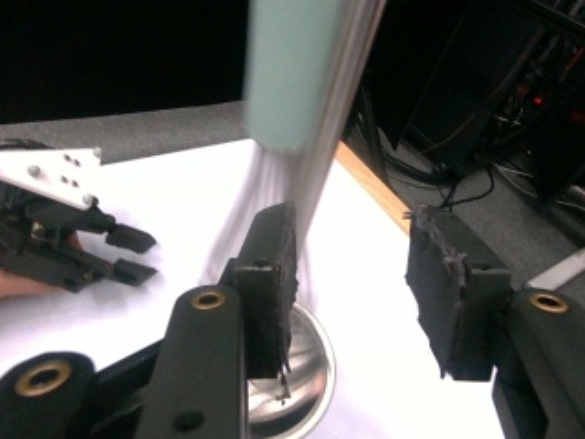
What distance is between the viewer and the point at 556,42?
1.565 metres

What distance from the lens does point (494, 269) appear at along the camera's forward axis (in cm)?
7.0

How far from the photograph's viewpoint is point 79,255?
0.317m

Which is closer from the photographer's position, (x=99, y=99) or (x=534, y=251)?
(x=99, y=99)

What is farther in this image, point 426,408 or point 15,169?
point 426,408

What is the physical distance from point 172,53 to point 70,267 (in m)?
1.213

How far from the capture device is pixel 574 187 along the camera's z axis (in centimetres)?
178.6

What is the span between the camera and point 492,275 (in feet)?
0.227

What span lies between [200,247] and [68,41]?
106.2 cm

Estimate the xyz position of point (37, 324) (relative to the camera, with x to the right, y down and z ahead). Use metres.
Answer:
(-0.212, 0.088, 0.341)

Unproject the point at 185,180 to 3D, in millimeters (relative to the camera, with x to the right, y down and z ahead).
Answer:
(-129, -48, 491)

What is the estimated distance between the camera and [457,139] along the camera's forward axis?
4.983 feet

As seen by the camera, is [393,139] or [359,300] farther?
[393,139]

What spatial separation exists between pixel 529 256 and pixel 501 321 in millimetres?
1649

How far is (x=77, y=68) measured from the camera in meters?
1.232

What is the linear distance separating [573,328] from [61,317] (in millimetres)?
382

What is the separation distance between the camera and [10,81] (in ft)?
3.834

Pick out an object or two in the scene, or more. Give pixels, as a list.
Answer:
- whisk handle (293,75)
